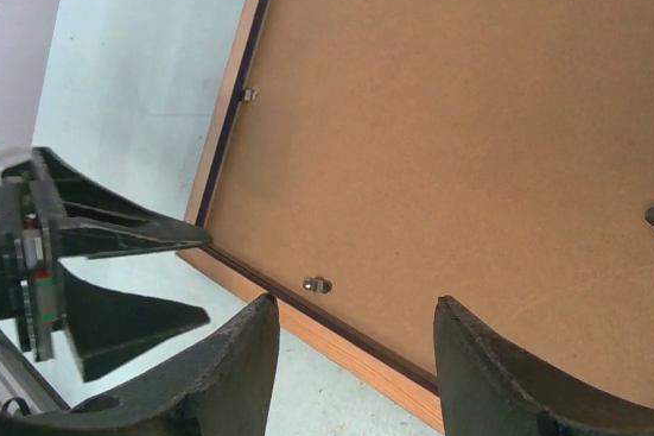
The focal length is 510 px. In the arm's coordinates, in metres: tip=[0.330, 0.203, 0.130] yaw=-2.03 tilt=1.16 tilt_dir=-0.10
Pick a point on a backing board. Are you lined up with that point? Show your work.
Backing board: pixel (518, 118)
Where the gripper would land if it went straight down: (514, 311)
Error right in the picture ≈ 0.007 m
Error up in the picture ≈ 0.093 m
Picture right, in the arm's axes = (cos(yaw), sin(yaw)) = (cos(-2.03), sin(-2.03)) = (-0.443, -0.896)
Picture up, in the arm's axes = (-sin(yaw), cos(yaw)) = (0.896, -0.443)
Move = error right × picture right + error up × picture up = 0.007 × (-0.443, -0.896) + 0.093 × (0.896, -0.443) = (0.080, -0.047) m
New position = tip + move = (0.330, 0.203) + (0.080, -0.047) = (0.410, 0.156) m
Length of the move = √(0.080² + (-0.047)²) = 0.093 m
Lined up (within 0.02 m)? 0.093 ≥ 0.02, so no
